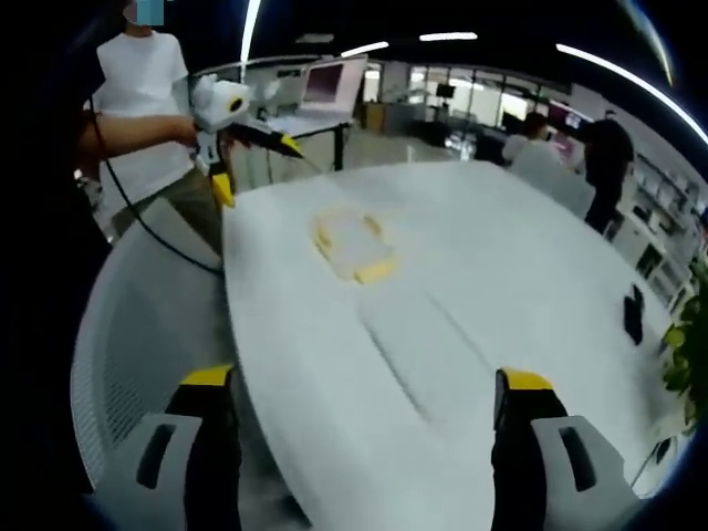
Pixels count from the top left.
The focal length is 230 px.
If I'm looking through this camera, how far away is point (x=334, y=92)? roughly 63.1 centimeters
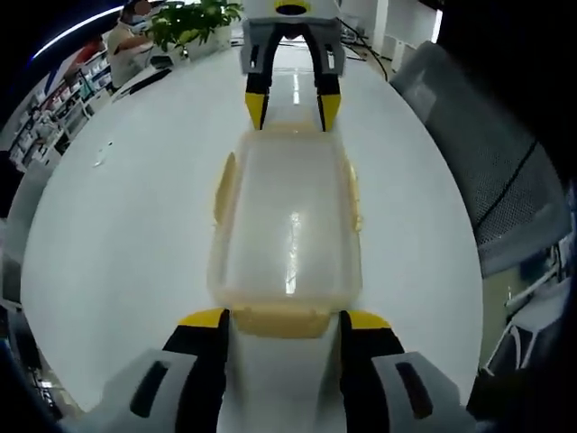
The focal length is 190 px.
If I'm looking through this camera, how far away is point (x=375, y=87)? roughly 27.9 centimeters
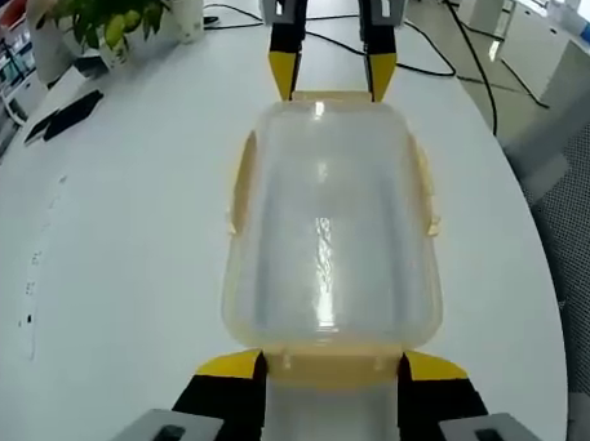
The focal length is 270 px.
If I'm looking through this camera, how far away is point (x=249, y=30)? roughly 45.8 centimeters
